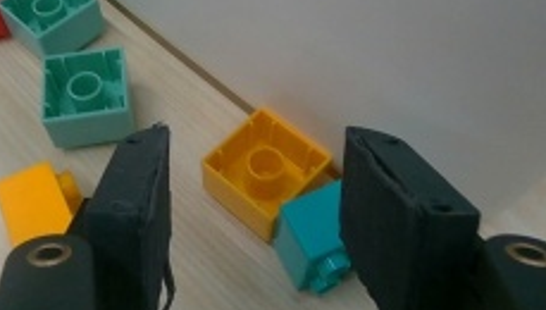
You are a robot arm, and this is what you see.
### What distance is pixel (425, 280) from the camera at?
7.7cm

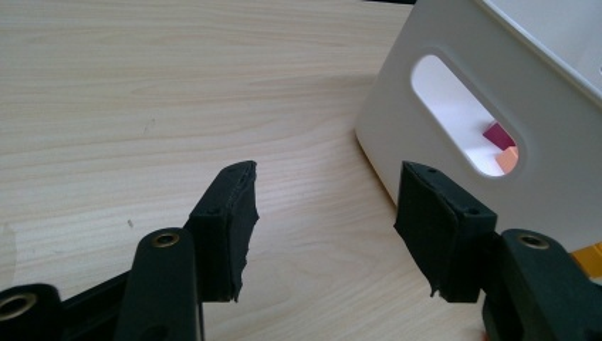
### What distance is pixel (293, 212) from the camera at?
22.5cm

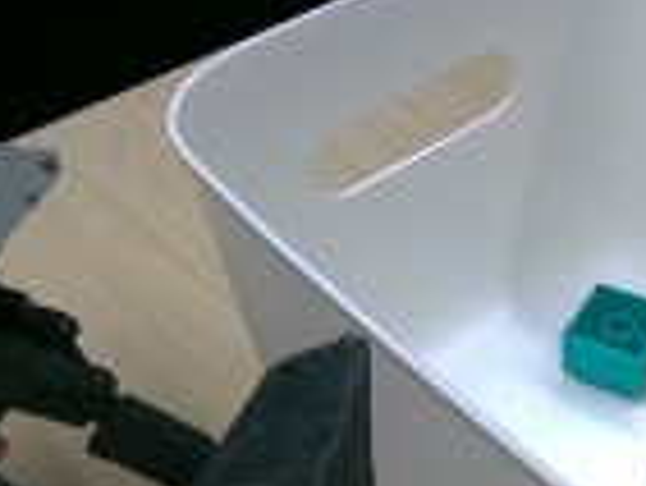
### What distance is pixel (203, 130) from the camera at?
27.8cm

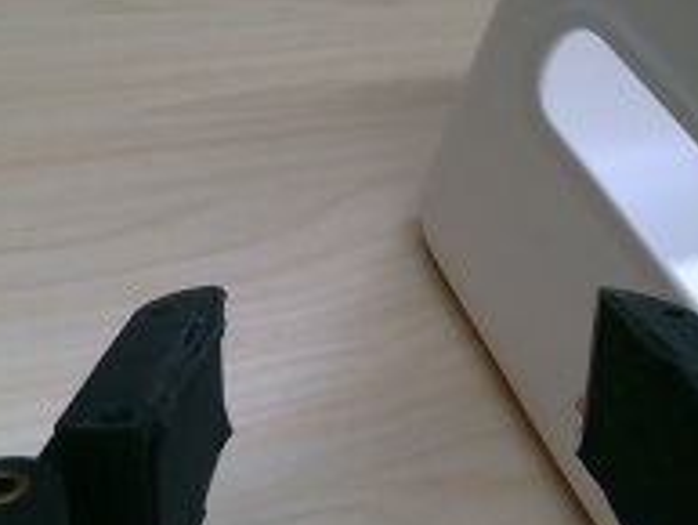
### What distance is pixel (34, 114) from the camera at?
28.0cm

